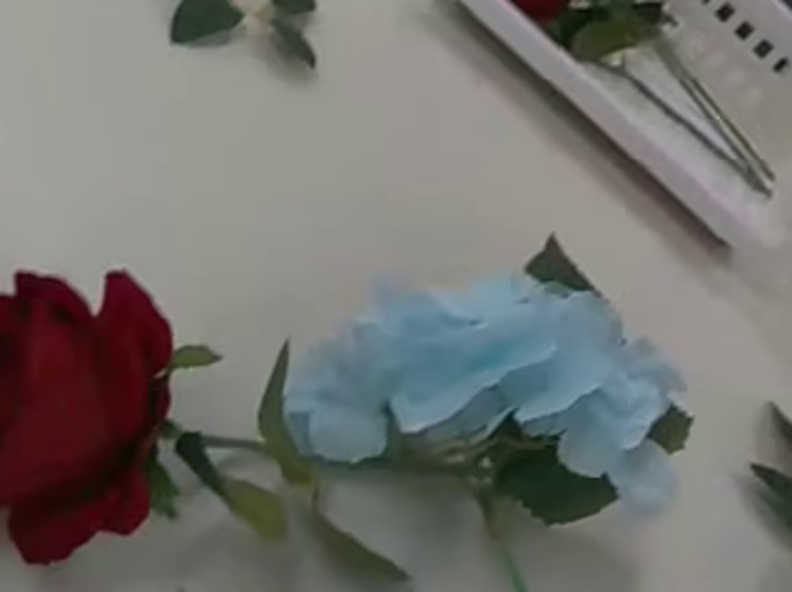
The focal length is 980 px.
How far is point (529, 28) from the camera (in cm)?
72.2
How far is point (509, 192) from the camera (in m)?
0.64
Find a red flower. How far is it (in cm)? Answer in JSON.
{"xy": [41, 404], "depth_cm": 28.3}
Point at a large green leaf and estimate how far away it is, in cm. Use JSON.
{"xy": [272, 426], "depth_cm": 37.4}
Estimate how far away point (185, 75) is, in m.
0.52
